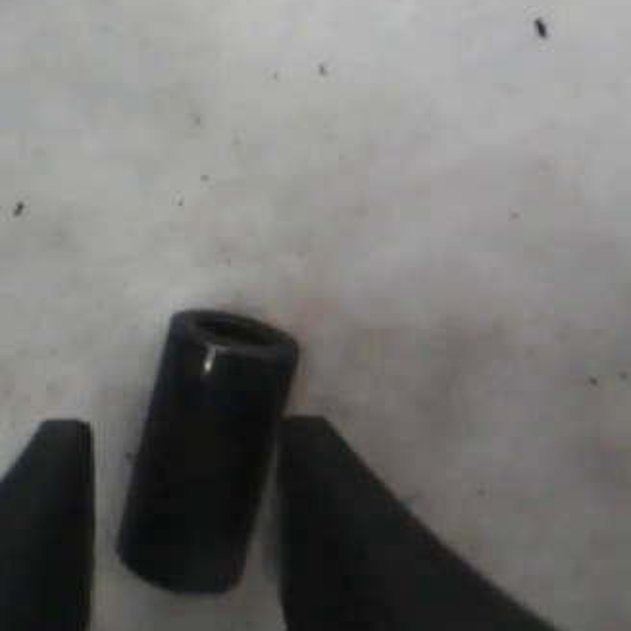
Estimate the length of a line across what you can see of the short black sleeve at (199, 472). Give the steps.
Physical span ≈ 3.6 cm
Edge pixels: (168, 590), (241, 317)
Span in pixels = sqrt((241 - 168)^2 + (590 - 317)^2) = 283 px
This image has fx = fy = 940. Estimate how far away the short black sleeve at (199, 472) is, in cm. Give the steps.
Distance from the camera = focal length * physical span / span in pixels = 940 * 3.6 / 283 = 12.0 cm
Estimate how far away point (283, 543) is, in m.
0.112
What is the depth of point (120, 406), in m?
0.135
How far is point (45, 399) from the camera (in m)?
0.136
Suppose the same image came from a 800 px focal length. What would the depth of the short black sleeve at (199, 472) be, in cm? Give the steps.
Distance from the camera = focal length * physical span / span in pixels = 800 * 3.6 / 283 = 10.2 cm
